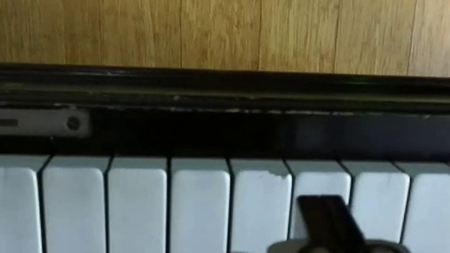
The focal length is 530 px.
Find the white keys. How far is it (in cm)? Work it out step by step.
Position in the image: (198, 221)
Endpoints: (169, 221), (228, 224)
Apparent span = √((228 − 169)² + (224 − 221)²) = 59 px
Actual span ≈ 2.3 cm
Depth = focal length × actual span ÷ apparent span = 530 × 2.3 ÷ 59 = 20.7 cm
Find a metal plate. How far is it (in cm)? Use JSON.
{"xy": [0, 121], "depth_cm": 20.5}
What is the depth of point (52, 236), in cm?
20.1
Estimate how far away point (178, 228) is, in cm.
20.4
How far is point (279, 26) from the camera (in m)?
0.91
